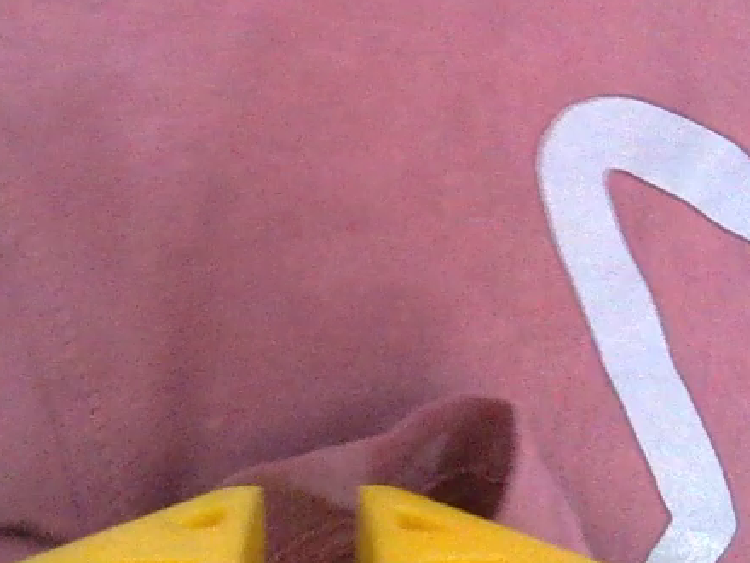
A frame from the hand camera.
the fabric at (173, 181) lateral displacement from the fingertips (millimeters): 22 left
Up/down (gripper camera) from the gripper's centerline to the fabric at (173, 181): up
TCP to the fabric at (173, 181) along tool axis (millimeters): 33
